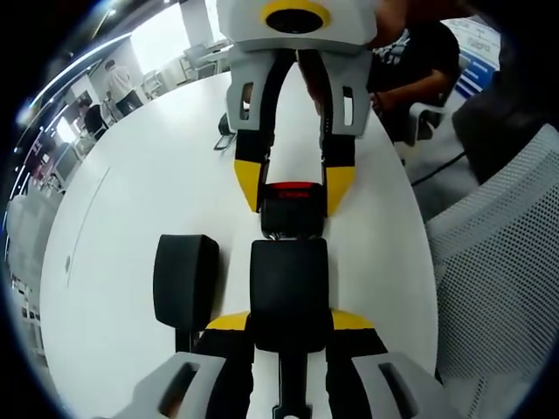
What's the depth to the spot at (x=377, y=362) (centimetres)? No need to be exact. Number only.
5
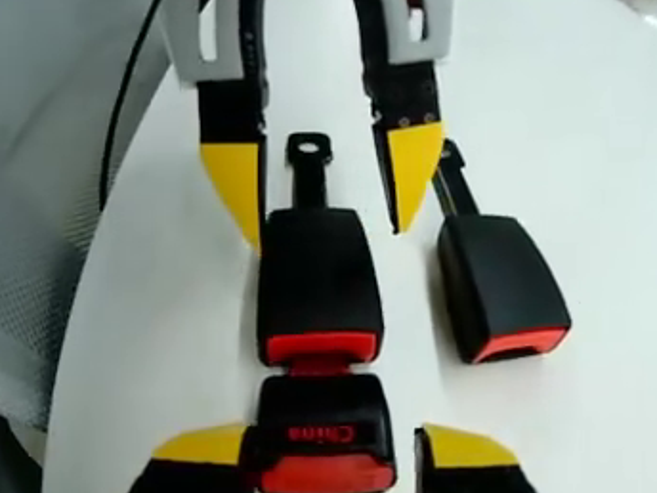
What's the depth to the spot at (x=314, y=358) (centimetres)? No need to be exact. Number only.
15
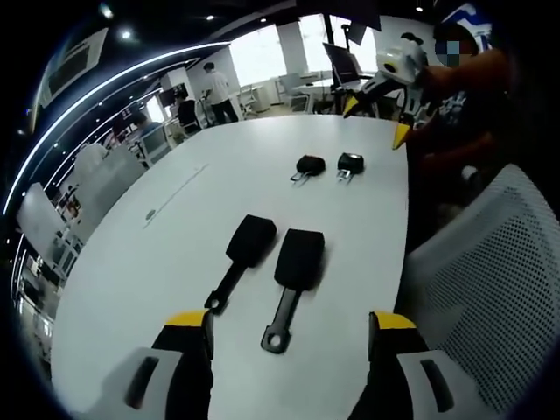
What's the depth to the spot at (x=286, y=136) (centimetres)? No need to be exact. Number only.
53
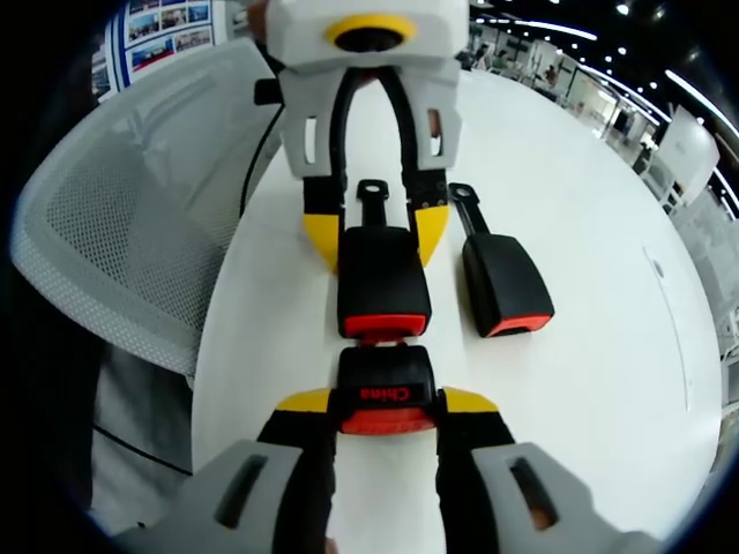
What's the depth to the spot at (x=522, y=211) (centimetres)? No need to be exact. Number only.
22
